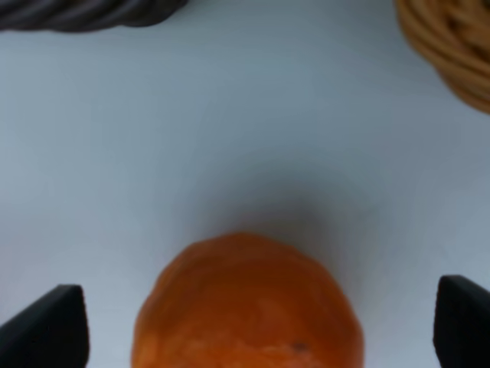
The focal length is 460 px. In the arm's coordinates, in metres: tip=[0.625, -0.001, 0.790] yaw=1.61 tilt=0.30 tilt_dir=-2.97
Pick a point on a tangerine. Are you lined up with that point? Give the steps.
Tangerine: at (248, 306)
Where the gripper would land: (261, 294)
Error right in the picture ≈ -0.004 m
Error up in the picture ≈ -0.003 m
Picture right, in the arm's axes = (cos(yaw), sin(yaw)) = (cos(1.61), sin(1.61)) = (-0.039, 0.999)
Picture up, in the arm's axes = (-sin(yaw), cos(yaw)) = (-0.999, -0.039)
Move = error right × picture right + error up × picture up = -0.004 × (-0.039, 0.999) + (-0.003) × (-0.999, -0.039) = (0.003, -0.004) m
Target = tip + move = (0.625, -0.001) + (0.003, -0.004) = (0.628, -0.005) m
Distance to move = √(0.003² + (-0.004)²) = 0.005 m
Lined up (within 0.02 m)? 0.005 < 0.02, so yes
